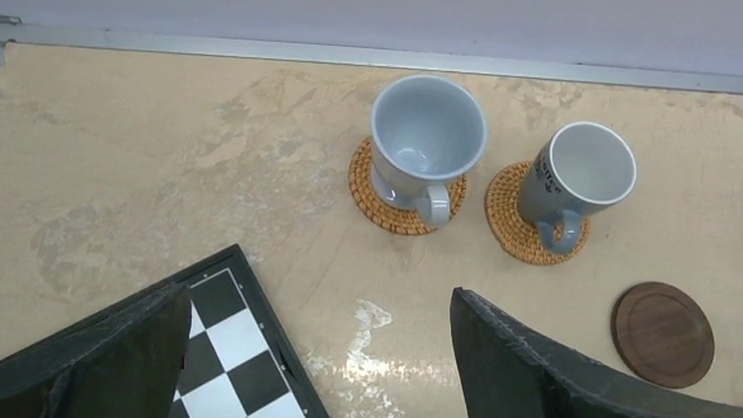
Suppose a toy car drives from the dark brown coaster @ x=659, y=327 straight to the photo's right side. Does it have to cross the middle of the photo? No
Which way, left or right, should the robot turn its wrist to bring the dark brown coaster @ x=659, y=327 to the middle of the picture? Right
